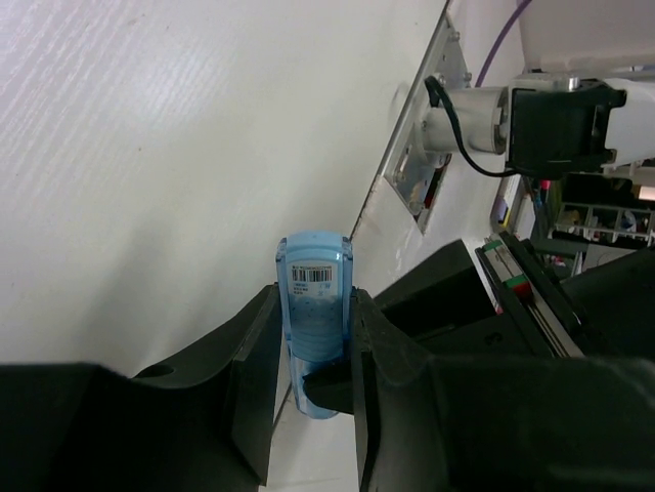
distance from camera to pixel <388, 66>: 14.3 in.
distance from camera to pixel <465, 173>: 21.9 in.
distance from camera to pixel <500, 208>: 27.0 in.
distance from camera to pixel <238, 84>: 9.4 in.
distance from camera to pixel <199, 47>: 8.5 in.
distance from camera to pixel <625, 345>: 5.2 in.
